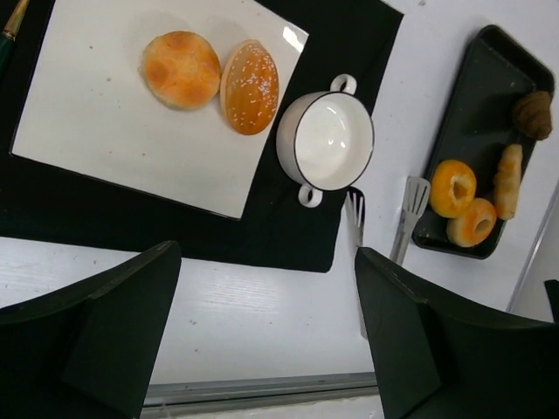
If I tell a helper to swap the golden-brown round bread roll at (181, 69) with the metal utensil at (354, 198), in which direction would they carry the metal utensil at (354, 198) across the image, left or right?
Left
Which side of the golden-brown round bread roll at (181, 69), left or right in the image, would need padding to protect it from a sideways knock against the metal utensil at (354, 198)?
Right
For an observer way out past the metal utensil at (354, 198) and the golden-brown round bread roll at (181, 69), facing the camera, which would be the foreground object, the golden-brown round bread roll at (181, 69) or the metal utensil at (354, 198)?
The metal utensil
If the golden-brown round bread roll at (181, 69) and the metal utensil at (354, 198) were slid sideways until both sat on one line of sight from the camera, which would block the view of the other, the metal utensil at (354, 198) or the golden-brown round bread roll at (181, 69)?
The golden-brown round bread roll
